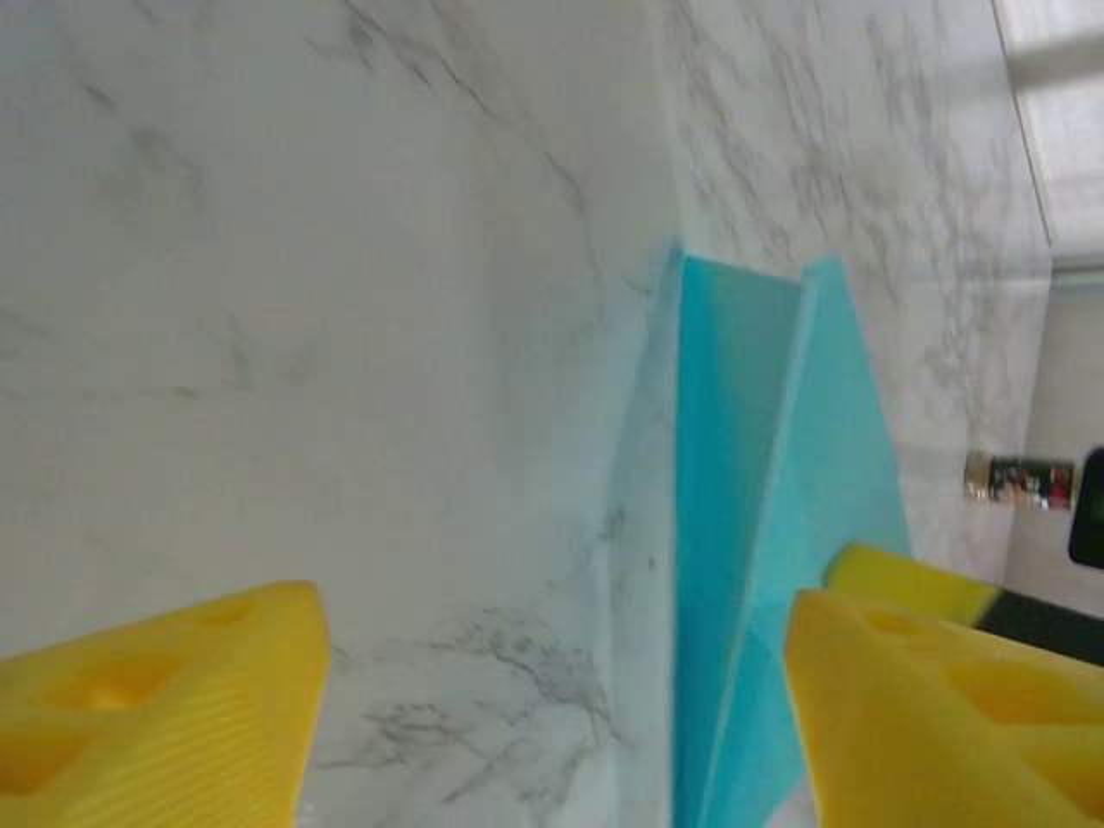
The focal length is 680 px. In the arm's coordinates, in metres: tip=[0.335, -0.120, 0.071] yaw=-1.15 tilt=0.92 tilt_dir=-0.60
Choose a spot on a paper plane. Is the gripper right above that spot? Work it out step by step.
Paper plane: at (751, 520)
Where the gripper would land: (333, 538)
Offset right in the picture ≈ 0.104 m
Offset up in the picture ≈ -0.008 m, ignoring height (the point only appears above the landing spot because of the viewpoint)
Picture right, in the arm's axes = (cos(yaw), sin(yaw)) = (cos(-1.15), sin(-1.15)) = (0.408, -0.913)
Picture up, in the arm's axes = (-sin(yaw), cos(yaw)) = (0.913, 0.408)
Move = offset right × picture right + offset up × picture up = 0.104 × (0.408, -0.913) + (-0.008) × (0.913, 0.408) = (0.035, -0.098) m
New position = tip + move = (0.335, -0.120) + (0.035, -0.098) = (0.370, -0.218) m
Distance to move = √(0.035² + (-0.098)²) = 0.104 m
Lined up (within 0.02 m)? 0.104 ≥ 0.02, so no
